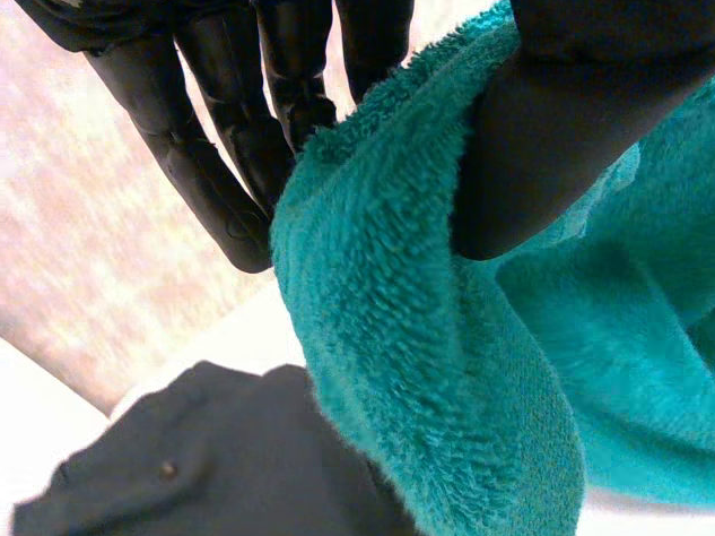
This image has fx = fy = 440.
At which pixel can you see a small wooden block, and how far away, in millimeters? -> No small wooden block in view
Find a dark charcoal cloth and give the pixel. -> 224,460
